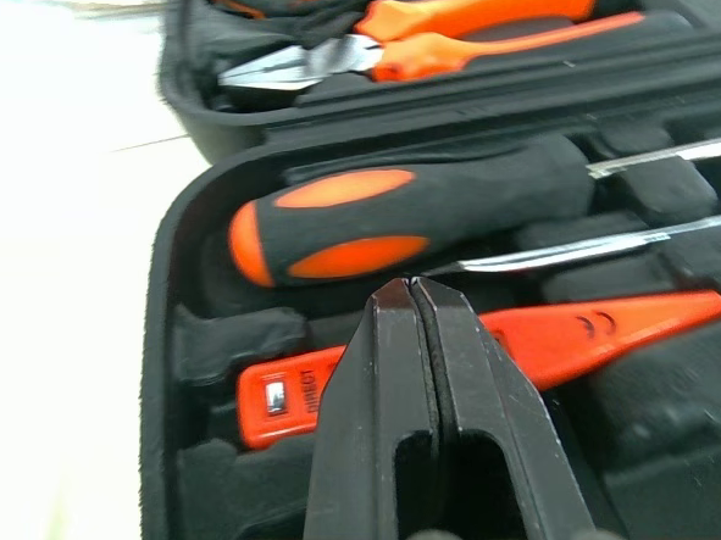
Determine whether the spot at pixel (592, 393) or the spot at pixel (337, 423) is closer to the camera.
the spot at pixel (337, 423)
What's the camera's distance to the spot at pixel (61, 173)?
18.2 cm
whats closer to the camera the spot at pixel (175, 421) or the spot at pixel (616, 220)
the spot at pixel (175, 421)
